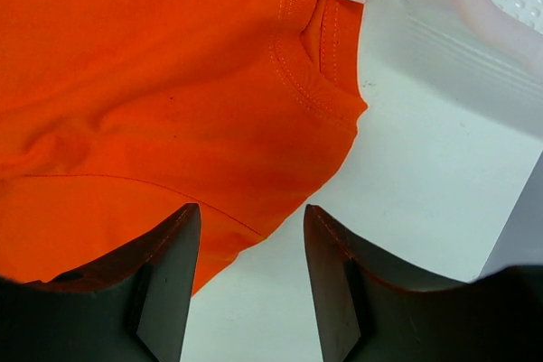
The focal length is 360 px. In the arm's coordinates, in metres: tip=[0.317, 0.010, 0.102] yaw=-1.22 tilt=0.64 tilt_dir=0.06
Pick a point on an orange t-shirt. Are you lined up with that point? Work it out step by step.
Orange t-shirt: pixel (144, 81)
Going straight down, the gripper lands at: (223, 158)
Offset right in the image ≈ -0.047 m
Offset up in the image ≈ 0.052 m
Image right, in the arm's axes = (cos(yaw), sin(yaw)) = (cos(-1.22), sin(-1.22)) = (0.344, -0.939)
Image up, in the arm's axes = (-sin(yaw), cos(yaw)) = (0.939, 0.344)
Move = offset right * image right + offset up * image up = -0.047 * (0.344, -0.939) + 0.052 * (0.939, 0.344) = (0.033, 0.062) m
Target = tip + move = (0.317, 0.010) + (0.033, 0.062) = (0.350, 0.072) m
Distance to move = sqrt(0.033^2 + 0.062^2) = 0.070 m
Lined up (within 0.02 m)? 0.070 >= 0.02, so no
